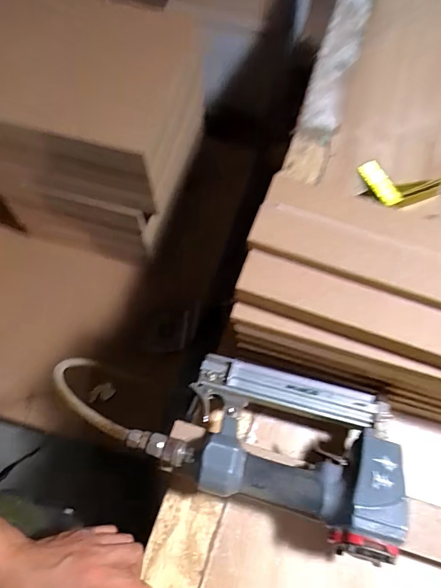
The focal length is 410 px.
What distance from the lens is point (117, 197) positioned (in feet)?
3.416

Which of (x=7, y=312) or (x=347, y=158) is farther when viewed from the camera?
(x=7, y=312)

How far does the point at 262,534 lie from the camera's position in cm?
40.3

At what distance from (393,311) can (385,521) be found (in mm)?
184

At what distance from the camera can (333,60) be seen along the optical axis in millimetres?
750

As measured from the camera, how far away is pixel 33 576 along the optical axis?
0.333 metres

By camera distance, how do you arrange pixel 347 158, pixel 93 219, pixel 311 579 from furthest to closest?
pixel 93 219
pixel 347 158
pixel 311 579

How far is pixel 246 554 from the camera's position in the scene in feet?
1.297

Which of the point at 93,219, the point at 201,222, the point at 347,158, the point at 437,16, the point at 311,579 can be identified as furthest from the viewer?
the point at 201,222

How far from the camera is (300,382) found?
43.1 cm

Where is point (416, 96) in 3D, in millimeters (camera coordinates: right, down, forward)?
(313, -301, 699)

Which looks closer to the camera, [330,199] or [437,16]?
[330,199]

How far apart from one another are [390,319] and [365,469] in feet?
0.461

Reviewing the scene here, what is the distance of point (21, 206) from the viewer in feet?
3.966

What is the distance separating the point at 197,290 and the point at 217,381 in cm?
93.6

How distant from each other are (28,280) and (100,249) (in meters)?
0.369

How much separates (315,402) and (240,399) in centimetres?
8.1

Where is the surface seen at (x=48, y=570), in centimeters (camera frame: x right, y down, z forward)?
(-15.4, 24.9, 33.8)

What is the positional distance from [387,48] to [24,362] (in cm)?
152.7

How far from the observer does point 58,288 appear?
1515mm

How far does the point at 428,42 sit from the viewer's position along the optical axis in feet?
2.424

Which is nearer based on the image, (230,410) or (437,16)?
(230,410)

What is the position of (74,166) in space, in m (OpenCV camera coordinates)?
(-0.322, -0.267, 0.987)
